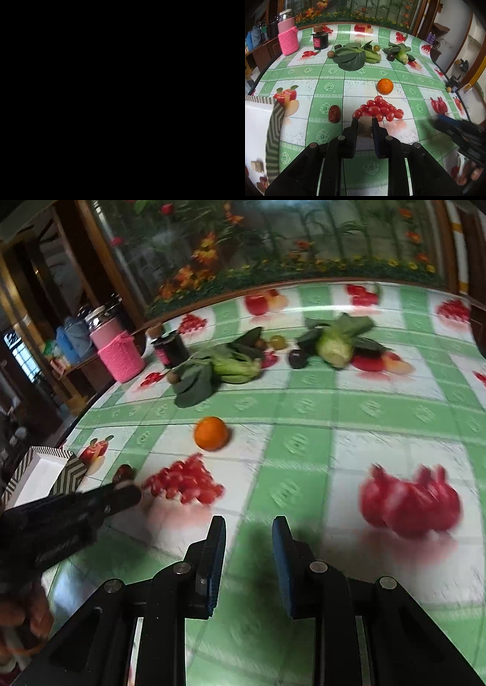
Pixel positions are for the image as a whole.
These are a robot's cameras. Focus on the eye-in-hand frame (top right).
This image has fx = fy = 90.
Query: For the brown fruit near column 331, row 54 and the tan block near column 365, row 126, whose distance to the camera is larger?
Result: The brown fruit, by depth.
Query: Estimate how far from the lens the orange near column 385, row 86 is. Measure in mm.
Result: The depth is 173mm.
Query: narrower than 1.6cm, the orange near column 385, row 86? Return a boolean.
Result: False
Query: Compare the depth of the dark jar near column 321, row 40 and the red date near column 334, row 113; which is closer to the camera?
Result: It's the red date.
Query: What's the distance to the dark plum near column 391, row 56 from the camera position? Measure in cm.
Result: It's about 27.6cm away.
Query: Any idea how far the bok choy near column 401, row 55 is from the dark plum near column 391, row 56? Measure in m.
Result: Best guess: 0.043m.
